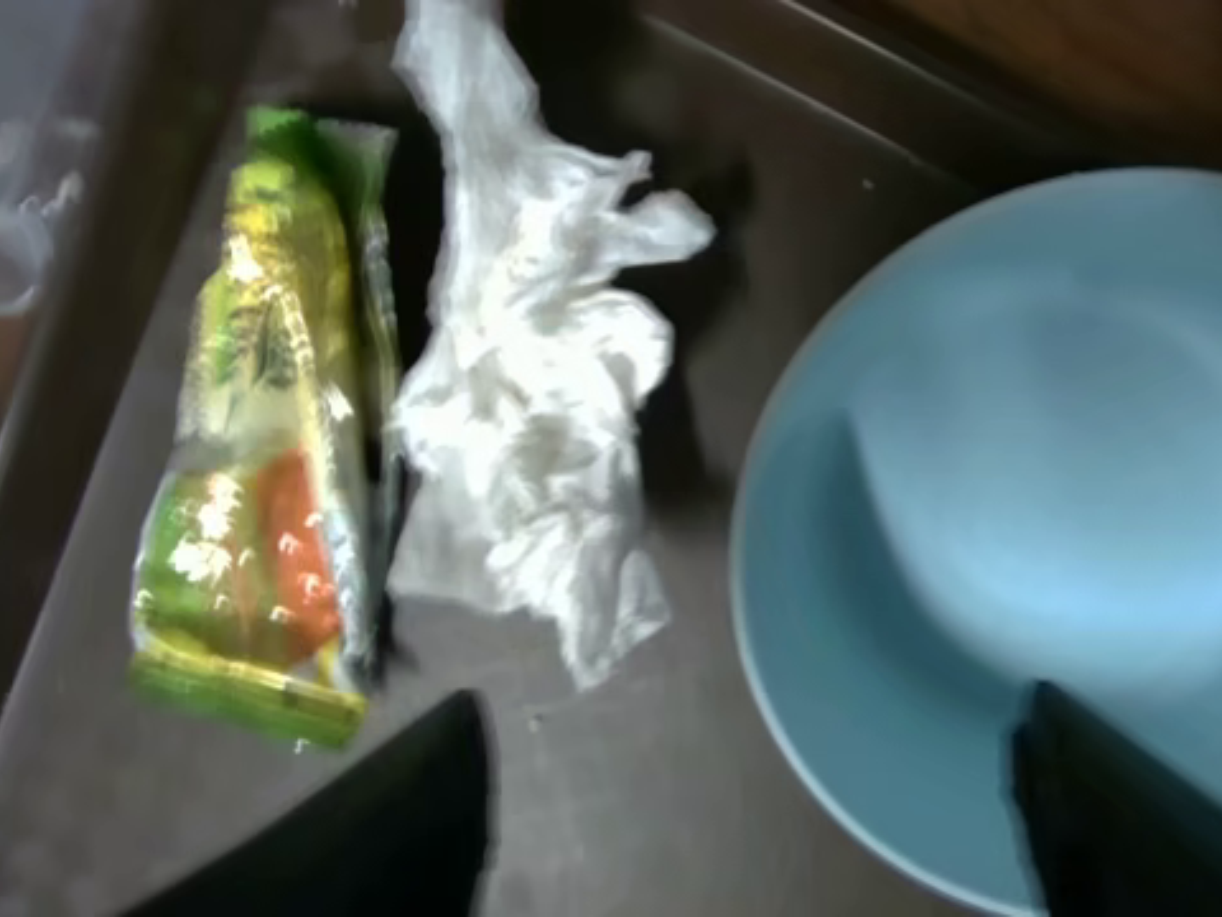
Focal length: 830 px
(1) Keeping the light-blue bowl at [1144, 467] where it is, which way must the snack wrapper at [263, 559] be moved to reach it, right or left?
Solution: right
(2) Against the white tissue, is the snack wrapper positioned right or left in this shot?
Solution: left
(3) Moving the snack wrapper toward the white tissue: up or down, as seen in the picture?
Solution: up
